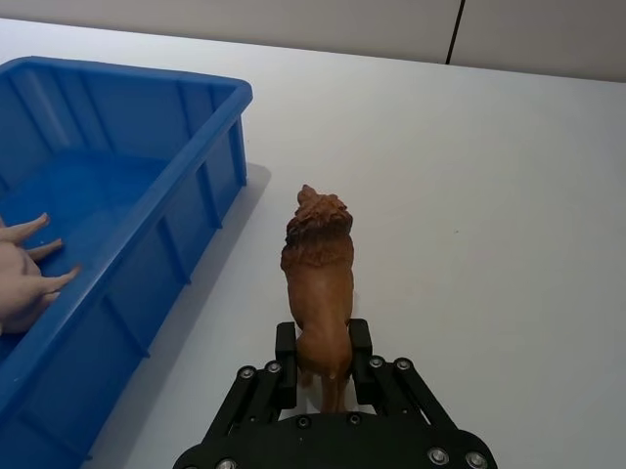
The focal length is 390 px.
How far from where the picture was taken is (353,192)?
289 millimetres

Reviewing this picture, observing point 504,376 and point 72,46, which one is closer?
point 504,376

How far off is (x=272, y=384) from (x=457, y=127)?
1.000 ft

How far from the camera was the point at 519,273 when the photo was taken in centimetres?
23.7

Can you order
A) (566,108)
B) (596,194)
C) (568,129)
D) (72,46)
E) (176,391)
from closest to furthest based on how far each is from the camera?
(176,391)
(596,194)
(568,129)
(566,108)
(72,46)

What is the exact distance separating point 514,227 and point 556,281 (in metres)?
0.048

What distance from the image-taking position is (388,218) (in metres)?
0.271

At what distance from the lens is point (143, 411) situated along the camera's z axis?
174mm

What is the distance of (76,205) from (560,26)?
492 mm

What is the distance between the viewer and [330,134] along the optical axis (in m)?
0.345

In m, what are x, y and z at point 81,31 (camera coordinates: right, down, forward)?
(-0.306, -0.271, 0.508)

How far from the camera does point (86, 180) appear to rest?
0.287m

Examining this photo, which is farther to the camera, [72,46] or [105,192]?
[72,46]

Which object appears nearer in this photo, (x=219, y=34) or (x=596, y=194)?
(x=596, y=194)

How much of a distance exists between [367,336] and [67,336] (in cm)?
10.8

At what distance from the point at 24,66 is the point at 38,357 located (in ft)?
0.813

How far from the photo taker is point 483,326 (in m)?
0.209

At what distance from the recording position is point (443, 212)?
27.5cm

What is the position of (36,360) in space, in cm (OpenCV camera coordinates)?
(-8.4, 3.8, 11.7)

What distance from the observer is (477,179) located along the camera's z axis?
30.2cm

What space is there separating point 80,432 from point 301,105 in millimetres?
320

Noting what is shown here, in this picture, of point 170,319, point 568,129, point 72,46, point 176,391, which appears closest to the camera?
point 176,391

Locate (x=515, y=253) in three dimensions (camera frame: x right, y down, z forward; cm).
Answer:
(13.2, 1.2, 24.8)
